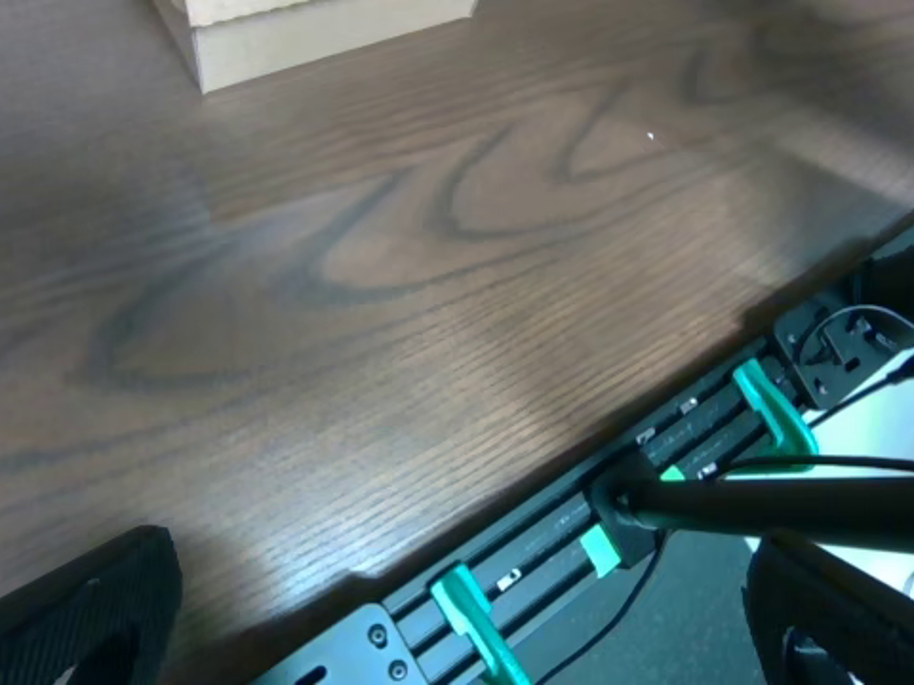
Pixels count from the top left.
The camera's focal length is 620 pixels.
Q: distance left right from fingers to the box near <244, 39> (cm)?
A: My estimate is 11.5 cm to the left.
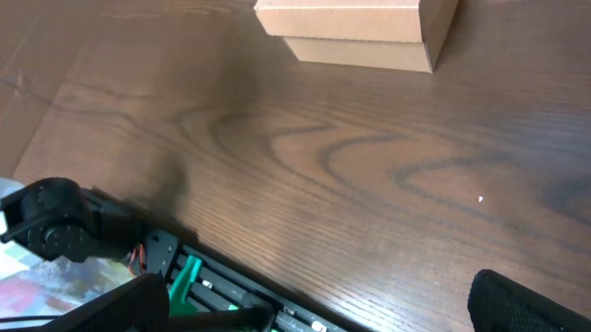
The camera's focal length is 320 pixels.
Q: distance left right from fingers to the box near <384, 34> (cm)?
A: My estimate is 6.9 cm to the right.
